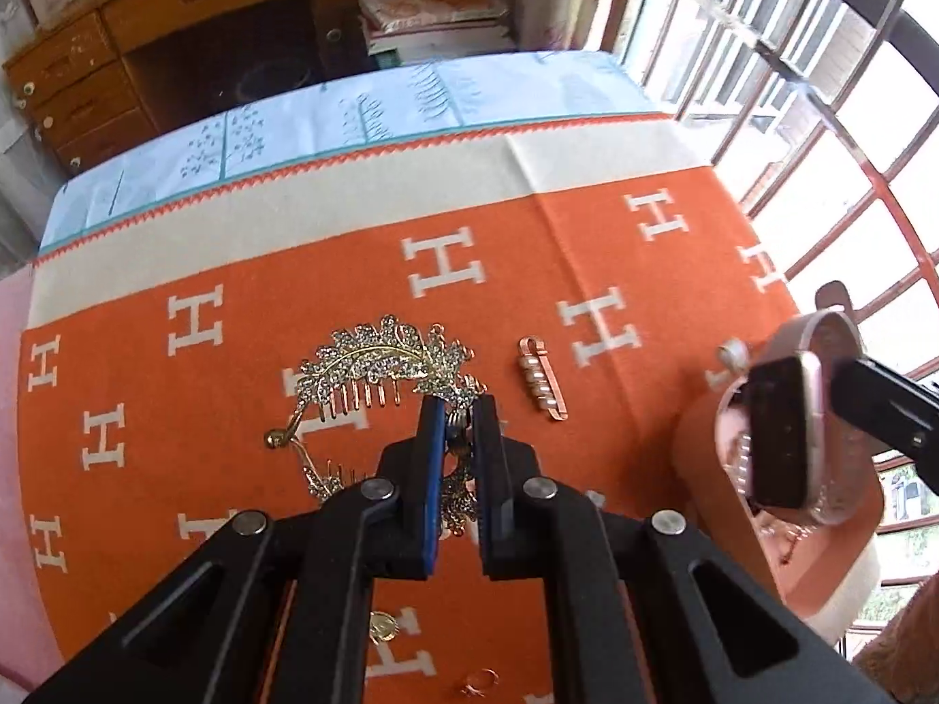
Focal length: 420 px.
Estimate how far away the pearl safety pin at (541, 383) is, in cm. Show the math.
Actual span ≈ 5.1 cm
Opposite edges: (526, 337), (553, 418)
Span in pixels = √((553 - 526)² + (418 - 337)²) = 85 px
Depth = focal length × actual span / span in pixels = 420 × 5.1 / 85 = 25.2 cm
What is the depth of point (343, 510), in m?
0.07
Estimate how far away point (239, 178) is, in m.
0.30
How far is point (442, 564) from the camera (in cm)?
18.7
